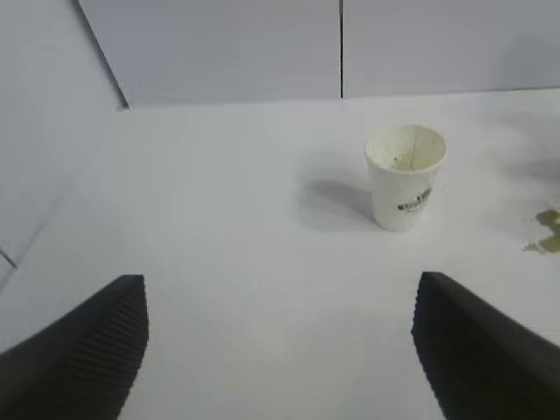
camera to the spot at pixel (346, 364) distance pls
Give it in cm. Number only.
44.5
camera to the spot at pixel (288, 371) distance pls
Give it in cm. Number only.
44.4
camera to the spot at pixel (344, 314) distance pls
Give it in cm. Number only.
48.4
